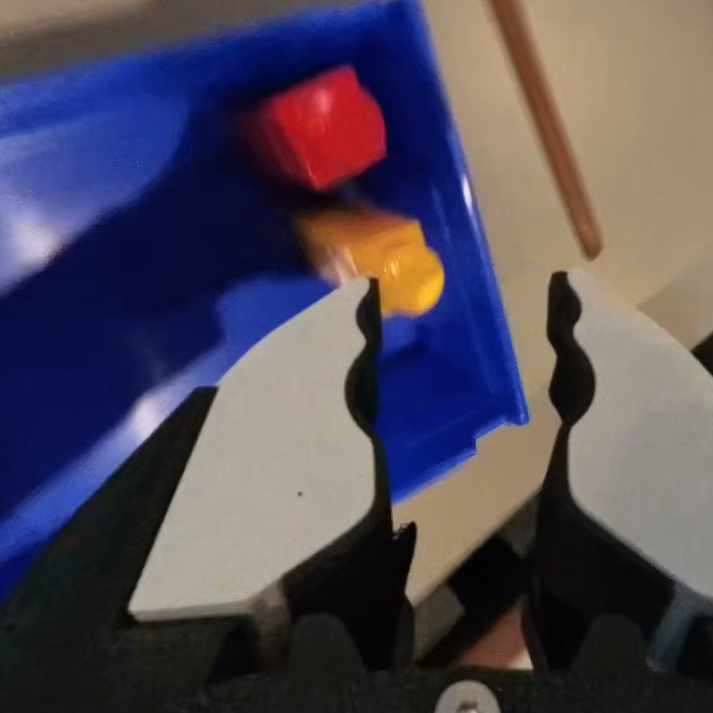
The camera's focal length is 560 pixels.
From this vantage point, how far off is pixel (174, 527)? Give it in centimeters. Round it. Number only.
8

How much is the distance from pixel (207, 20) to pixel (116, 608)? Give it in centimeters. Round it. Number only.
29

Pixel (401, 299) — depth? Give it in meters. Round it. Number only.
0.22

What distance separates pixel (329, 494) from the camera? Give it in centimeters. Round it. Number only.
8

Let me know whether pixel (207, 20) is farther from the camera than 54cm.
no

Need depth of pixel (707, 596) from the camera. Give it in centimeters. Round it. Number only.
6

